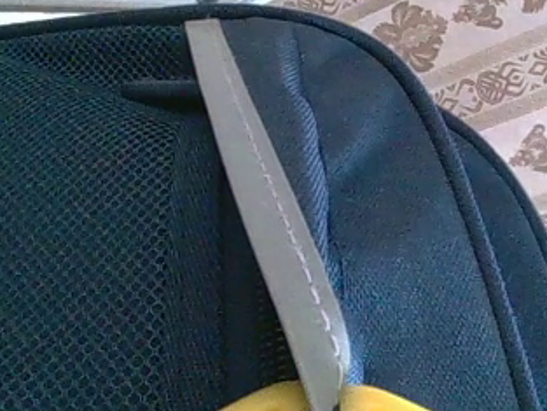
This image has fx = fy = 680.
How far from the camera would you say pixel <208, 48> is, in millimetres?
It's 126 millimetres away.

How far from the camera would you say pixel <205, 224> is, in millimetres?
It's 115 millimetres away.

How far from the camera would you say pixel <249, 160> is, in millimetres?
It's 100 millimetres away.

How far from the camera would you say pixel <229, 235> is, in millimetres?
It's 112 millimetres away.

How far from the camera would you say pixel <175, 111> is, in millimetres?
It's 128 millimetres away.

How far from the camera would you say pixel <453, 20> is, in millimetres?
It's 604 millimetres away.

